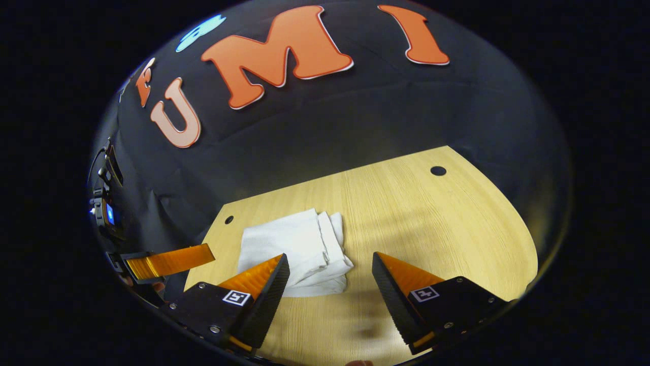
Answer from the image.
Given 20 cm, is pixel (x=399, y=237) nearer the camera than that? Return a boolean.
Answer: False
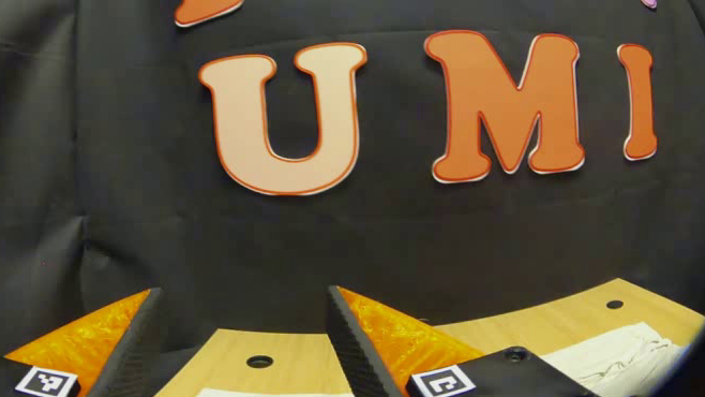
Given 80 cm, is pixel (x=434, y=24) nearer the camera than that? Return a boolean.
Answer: True
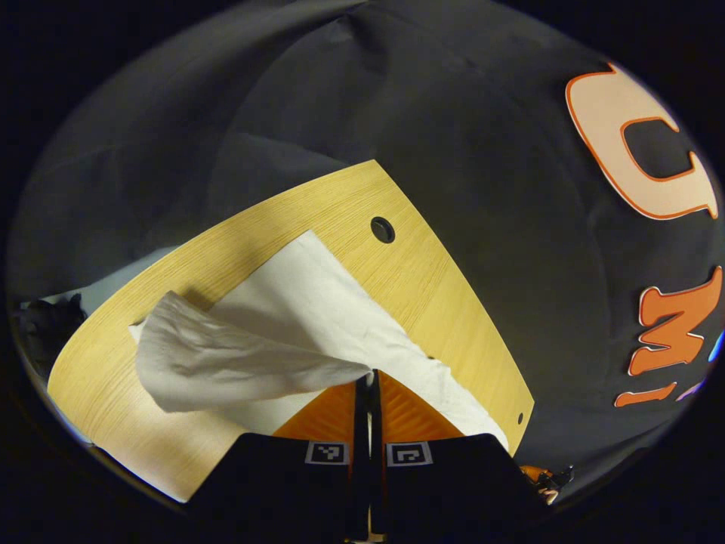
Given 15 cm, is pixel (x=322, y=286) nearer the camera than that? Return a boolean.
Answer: False
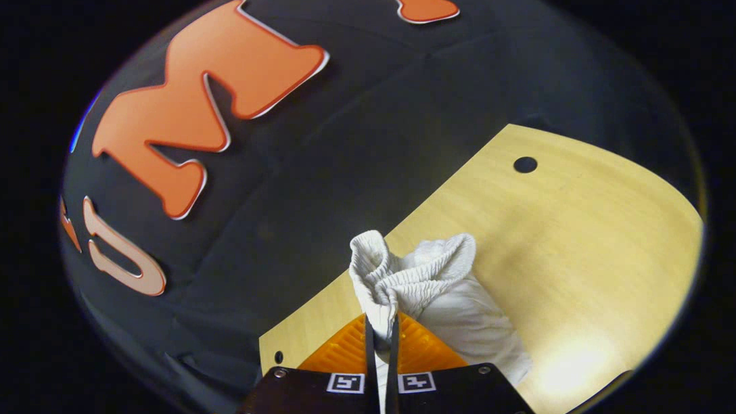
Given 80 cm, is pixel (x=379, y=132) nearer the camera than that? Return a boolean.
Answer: True
